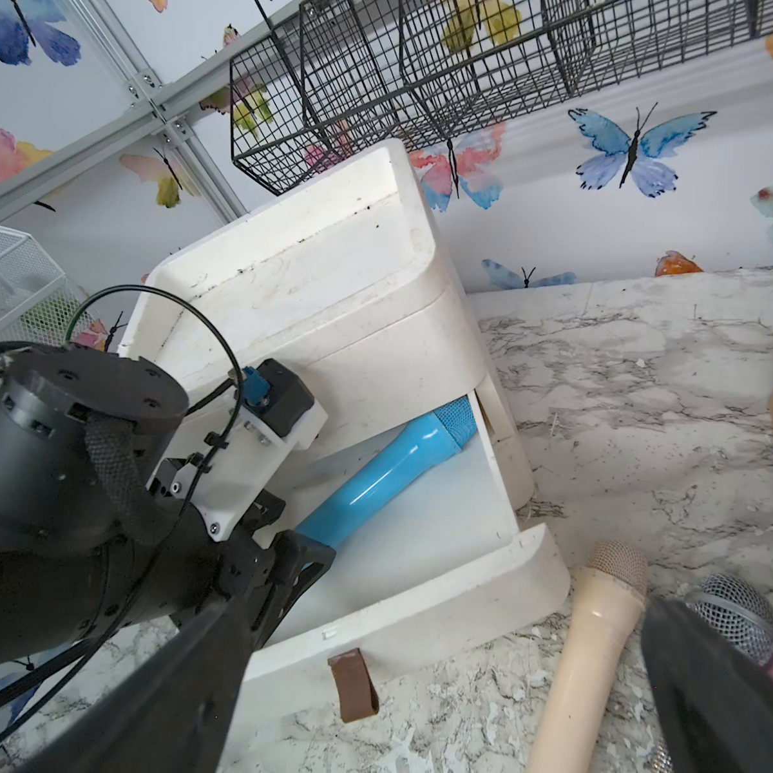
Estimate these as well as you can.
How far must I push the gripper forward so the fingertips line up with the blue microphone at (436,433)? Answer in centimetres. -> Around 21.5 cm to go.
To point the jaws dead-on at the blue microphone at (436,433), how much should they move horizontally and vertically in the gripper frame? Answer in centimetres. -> The gripper should go 0.1 cm to the right and 8.9 cm down.
